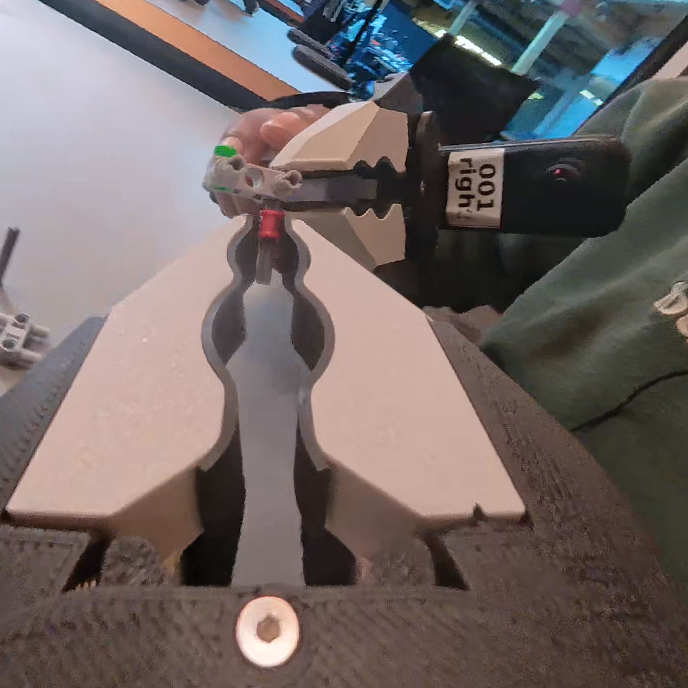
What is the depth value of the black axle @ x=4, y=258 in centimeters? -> 20.7
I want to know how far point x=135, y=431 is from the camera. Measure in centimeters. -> 7.4
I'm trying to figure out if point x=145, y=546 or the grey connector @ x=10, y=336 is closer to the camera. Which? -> point x=145, y=546
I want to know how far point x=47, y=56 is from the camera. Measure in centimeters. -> 43.5
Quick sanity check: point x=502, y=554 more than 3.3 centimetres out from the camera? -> yep
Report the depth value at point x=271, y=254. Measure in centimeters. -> 13.7
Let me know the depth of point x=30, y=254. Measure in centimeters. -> 24.2
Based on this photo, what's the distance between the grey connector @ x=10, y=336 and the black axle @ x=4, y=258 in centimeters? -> 3.9
